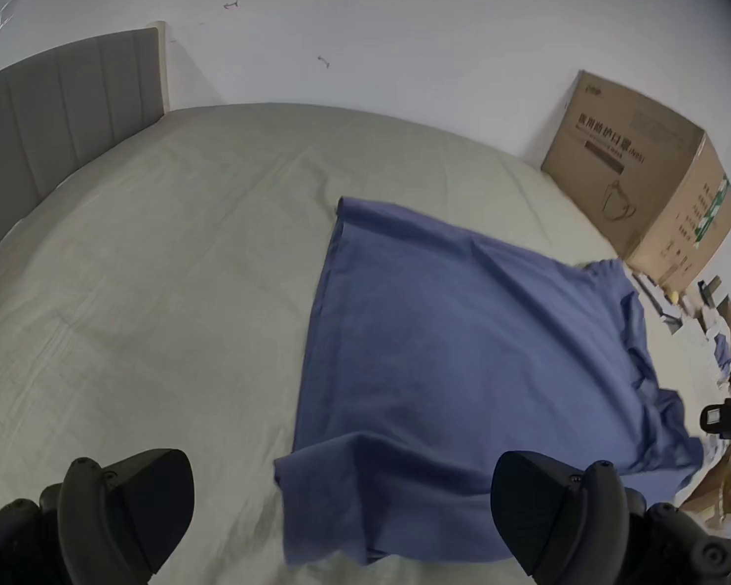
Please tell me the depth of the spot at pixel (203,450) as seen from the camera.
14.7 centimetres, roughly.
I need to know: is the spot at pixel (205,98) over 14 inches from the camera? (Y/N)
Y
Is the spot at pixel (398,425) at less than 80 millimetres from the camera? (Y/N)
N
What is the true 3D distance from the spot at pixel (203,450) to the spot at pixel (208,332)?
They're about 9.8 centimetres apart.
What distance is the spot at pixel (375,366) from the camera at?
It's about 21.5 centimetres away.
